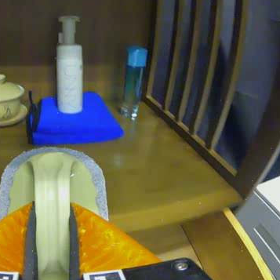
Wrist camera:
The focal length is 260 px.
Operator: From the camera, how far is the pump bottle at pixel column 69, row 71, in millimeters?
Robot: Somewhere near 374 millimeters.
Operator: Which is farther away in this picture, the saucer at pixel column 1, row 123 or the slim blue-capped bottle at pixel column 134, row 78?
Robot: That's the slim blue-capped bottle.
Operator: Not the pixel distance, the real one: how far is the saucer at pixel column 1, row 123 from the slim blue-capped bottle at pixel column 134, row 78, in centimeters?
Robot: Close to 23.3 centimeters.
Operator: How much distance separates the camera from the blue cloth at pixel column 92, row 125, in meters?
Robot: Its depth is about 0.374 meters.
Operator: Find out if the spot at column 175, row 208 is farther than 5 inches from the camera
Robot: Yes.
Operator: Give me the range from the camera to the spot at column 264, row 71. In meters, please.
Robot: About 0.276 meters.
